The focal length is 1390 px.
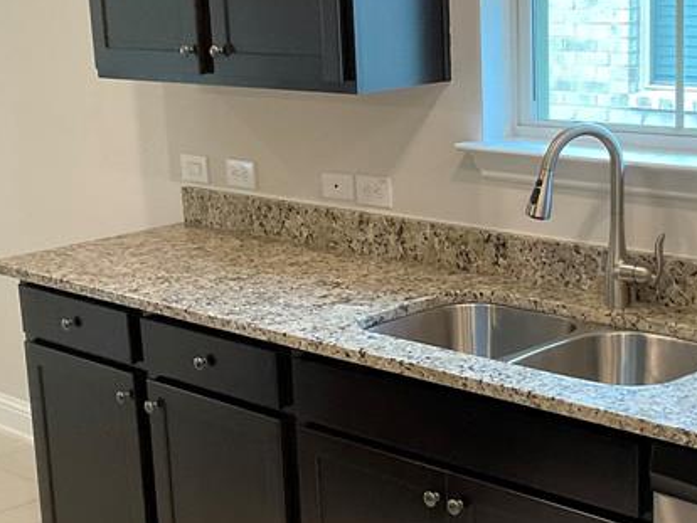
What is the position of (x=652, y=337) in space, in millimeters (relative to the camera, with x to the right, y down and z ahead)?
(589, 147, 2676)

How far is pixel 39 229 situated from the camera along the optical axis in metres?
4.57

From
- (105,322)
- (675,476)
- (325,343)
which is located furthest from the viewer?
(105,322)

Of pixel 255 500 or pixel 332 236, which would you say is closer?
pixel 255 500

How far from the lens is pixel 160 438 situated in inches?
126

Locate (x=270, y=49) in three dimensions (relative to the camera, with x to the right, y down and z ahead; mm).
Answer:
(-176, -479, 3170)

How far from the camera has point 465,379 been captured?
2.43 metres

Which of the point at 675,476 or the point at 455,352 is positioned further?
the point at 455,352

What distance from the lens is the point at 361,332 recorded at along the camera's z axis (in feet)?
9.03

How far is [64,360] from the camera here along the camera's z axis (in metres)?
3.42

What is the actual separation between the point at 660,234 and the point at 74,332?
1418 mm

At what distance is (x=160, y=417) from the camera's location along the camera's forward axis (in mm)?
3179

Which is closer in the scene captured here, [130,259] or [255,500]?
[255,500]

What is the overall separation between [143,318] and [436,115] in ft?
2.71

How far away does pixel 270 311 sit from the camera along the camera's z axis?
2919 millimetres

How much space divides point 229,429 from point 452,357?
65 cm

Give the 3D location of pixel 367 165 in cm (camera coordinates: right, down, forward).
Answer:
(5, -24, 346)

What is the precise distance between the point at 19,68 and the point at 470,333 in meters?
2.12

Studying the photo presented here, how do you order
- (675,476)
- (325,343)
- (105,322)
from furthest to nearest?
(105,322) → (325,343) → (675,476)

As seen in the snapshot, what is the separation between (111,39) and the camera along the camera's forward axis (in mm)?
3596

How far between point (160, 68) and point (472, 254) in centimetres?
91

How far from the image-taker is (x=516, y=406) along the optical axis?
2393mm

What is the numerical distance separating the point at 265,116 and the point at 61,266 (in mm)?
677
